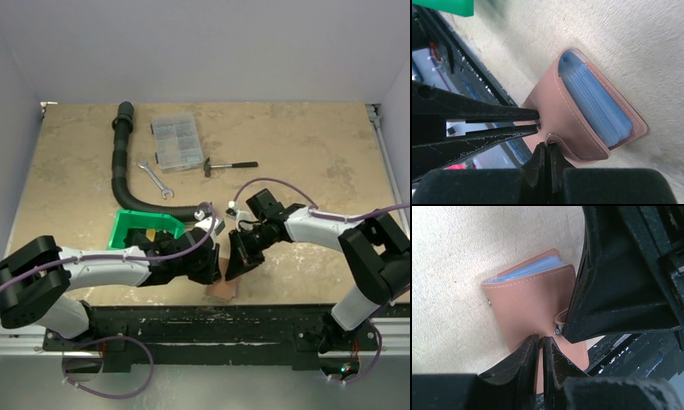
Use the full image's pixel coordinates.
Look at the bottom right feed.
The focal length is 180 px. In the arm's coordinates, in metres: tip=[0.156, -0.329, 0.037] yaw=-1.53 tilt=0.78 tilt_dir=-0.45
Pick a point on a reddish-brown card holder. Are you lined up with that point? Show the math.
Reddish-brown card holder: pixel (531, 299)
Going straight down, the gripper lands at: (529, 330)
Offset right in the picture: about -0.008 m
Offset up in the picture: about 0.032 m
Picture right, in the arm's axes = (cos(yaw), sin(yaw)) = (cos(-1.53), sin(-1.53)) = (0.041, -0.999)
Picture up, in the arm's axes = (-sin(yaw), cos(yaw)) = (0.999, 0.041)
Move = offset right * picture right + offset up * picture up = -0.008 * (0.041, -0.999) + 0.032 * (0.999, 0.041) = (0.032, 0.009) m
Goal = tip + move = (0.156, -0.329) + (0.032, 0.009) = (0.188, -0.320) m
Length of the move = sqrt(0.032^2 + 0.009^2) = 0.033 m
Lined up (within 0.02 m)? 0.033 >= 0.02, so no
